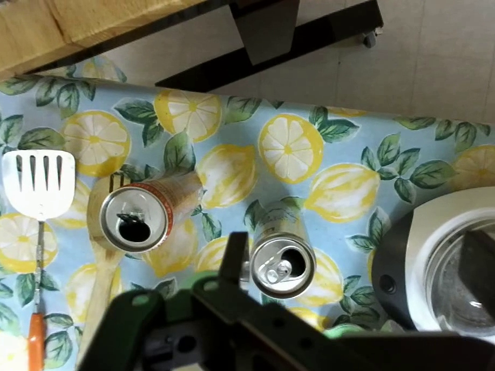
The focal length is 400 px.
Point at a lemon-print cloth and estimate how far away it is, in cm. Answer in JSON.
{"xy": [353, 165], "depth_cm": 46.6}
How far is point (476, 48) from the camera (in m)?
1.188
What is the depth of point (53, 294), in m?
0.488
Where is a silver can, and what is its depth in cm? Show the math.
Pixel: (147, 206)
Opposite edges: (146, 180), (157, 245)
Size in the image = sqrt((157 - 146)^2 + (245 - 180)^2) = 66 px
True size: about 5.2 cm
Distance = focal length * true size / size in the image = 400 * 5.2 / 66 = 31.5 cm
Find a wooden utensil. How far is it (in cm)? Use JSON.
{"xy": [108, 257], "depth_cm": 47.0}
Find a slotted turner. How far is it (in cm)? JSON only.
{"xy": [39, 170], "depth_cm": 43.5}
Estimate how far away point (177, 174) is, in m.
0.411
